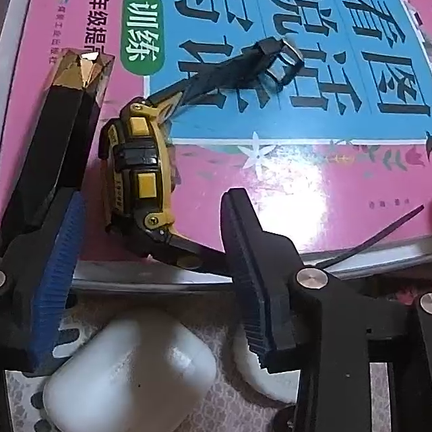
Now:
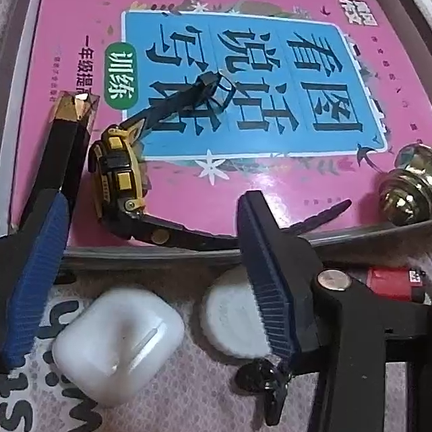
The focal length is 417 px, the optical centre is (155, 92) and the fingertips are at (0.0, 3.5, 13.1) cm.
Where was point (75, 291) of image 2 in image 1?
[76, 317]
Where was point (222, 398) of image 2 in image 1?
out of view
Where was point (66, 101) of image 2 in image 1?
[69, 62]
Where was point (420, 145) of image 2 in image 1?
out of view
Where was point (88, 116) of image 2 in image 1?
[98, 83]
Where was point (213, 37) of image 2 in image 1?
out of view
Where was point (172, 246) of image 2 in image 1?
[203, 271]
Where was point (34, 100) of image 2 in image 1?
[29, 59]
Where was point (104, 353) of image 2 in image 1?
[111, 400]
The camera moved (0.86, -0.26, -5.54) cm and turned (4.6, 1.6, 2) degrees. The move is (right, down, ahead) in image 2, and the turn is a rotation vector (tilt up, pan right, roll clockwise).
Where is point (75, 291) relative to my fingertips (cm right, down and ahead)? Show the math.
In image 1: (76, 317)
Lens distortion: noticeable, but triangulation still works here
With the camera's turn undone = (76, 317) rotated by (-4.6, -1.6, -2) degrees = (69, 367)
Parallax in y = 367 - 291 = 76 px
Pixels from centre = 367 - 92 = 275 px
Depth = (focal length · move down - pixels from centre · move ahead) / parallax = (417 · (-0.26) - 275 · (-5.54)) / 76 = (-108.42 - (-1523.5)) / 76 = 1415.08 / 76 = 18.6 cm
Right of the camera ≈ -3.9 cm
Down from the camera ≈ 9.8 cm
Offset = (right, down, depth) - fingertips = (-3.9, 9.8, 18.6) - (0.0, 3.5, 13.1) = (-3.9, 6.3, 5.5) cm
Between the fingers? no
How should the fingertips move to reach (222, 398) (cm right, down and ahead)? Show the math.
In image 1: out of view, so can't triangulate
Depth by eye ≈ 15.8 cm
Right of the camera ≈ 3.2 cm
Down from the camera ≈ 14.6 cm
Offset = (right, down, depth) - fingertips = (3.2, 14.6, 15.8) - (0.0, 3.5, 13.1) = (3.2, 11.1, 2.7) cm
Between the fingers? no
